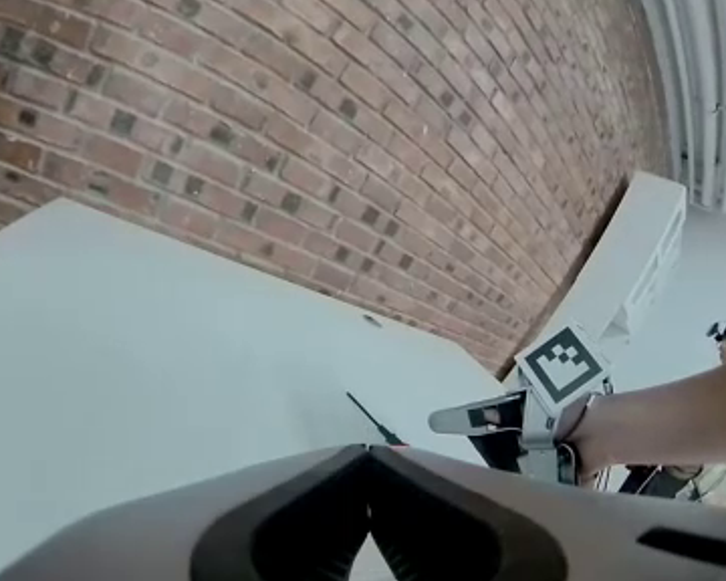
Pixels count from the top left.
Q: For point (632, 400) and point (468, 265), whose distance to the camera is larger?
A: point (468, 265)
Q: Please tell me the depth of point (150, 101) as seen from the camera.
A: 43.6 cm
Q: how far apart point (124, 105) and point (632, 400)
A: 81.7 cm
